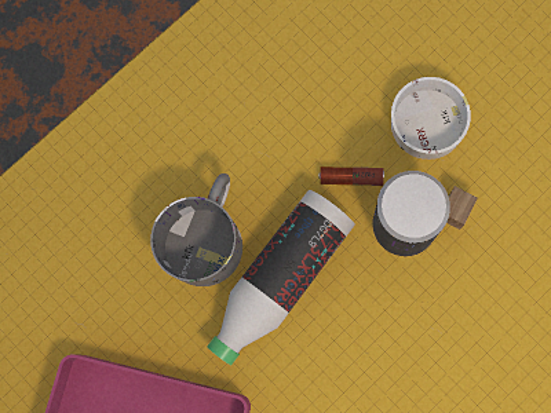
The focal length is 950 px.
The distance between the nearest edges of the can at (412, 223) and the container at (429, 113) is 0.037 m.
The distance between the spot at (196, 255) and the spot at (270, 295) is 0.103 m.
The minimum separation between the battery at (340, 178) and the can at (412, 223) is 0.012 m.
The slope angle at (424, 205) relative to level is 0 deg.
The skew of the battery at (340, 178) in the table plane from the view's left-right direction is 2 deg.
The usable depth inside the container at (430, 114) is 0.032 m.
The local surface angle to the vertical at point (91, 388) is 90 deg.
